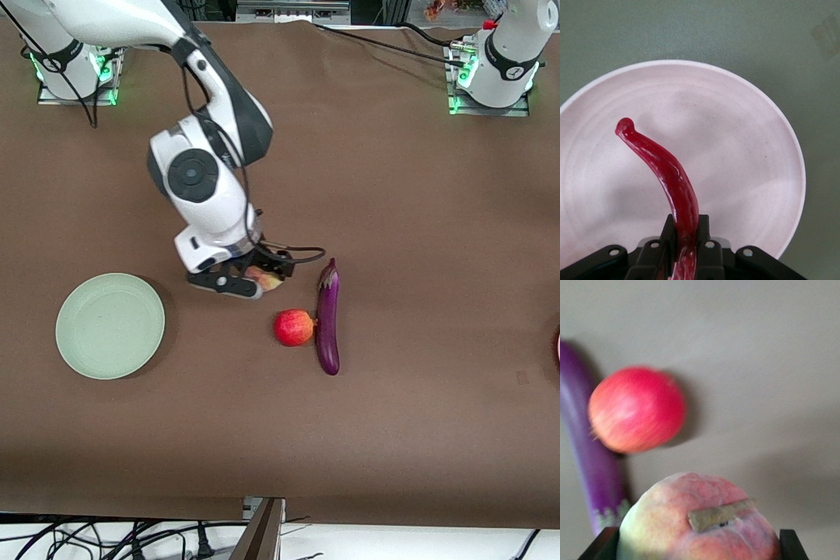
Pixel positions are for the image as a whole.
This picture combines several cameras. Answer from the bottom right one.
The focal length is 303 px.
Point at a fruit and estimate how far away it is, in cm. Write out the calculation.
Position in the image: (636, 408)
Opposite edges: (591, 426), (681, 391)
Size in pixels = sqrt((681 - 591)**2 + (426 - 391)**2) = 97 px
Actual size ~ 7.9 cm
Distance = focal length * actual size / size in pixels = 303 * 7.9 / 97 = 24.7 cm
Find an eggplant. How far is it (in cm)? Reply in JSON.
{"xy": [580, 426], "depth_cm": 28.4}
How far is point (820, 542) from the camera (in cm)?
29.1
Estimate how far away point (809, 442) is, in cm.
27.9
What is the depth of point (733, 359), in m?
0.282
